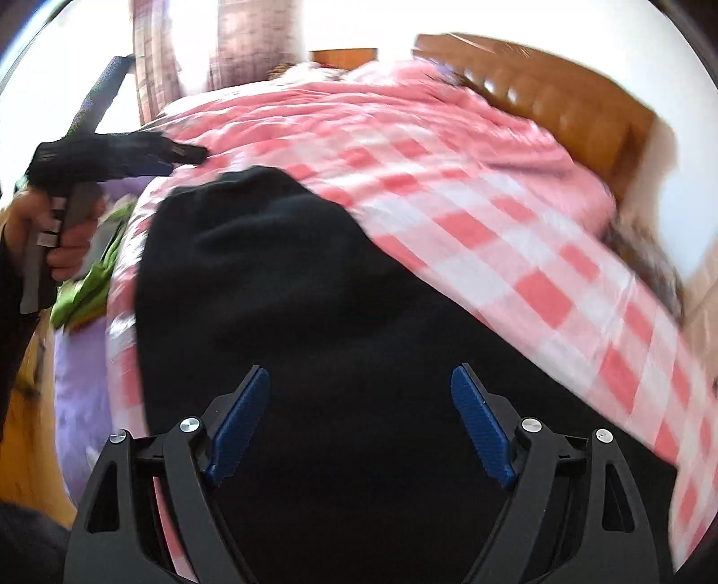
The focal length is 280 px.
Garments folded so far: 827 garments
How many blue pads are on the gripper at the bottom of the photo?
There are two blue pads.
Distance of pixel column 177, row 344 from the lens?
0.165 metres.
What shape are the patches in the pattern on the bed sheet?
Squares
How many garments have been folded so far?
827 garments
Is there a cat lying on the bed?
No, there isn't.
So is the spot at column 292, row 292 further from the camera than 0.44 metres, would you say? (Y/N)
N.
